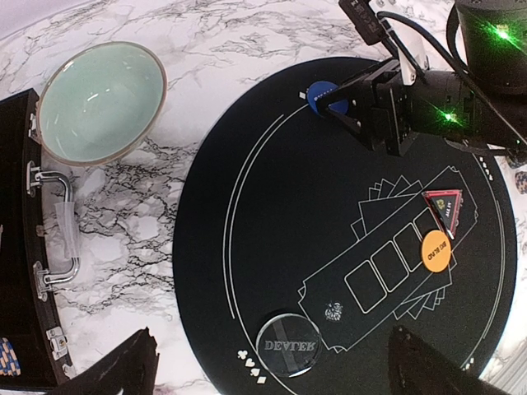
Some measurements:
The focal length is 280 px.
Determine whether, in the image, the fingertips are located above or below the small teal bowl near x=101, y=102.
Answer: Below.
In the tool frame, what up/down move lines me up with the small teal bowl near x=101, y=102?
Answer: 82 millimetres up.
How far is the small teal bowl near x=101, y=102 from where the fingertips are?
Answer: About 247 millimetres.
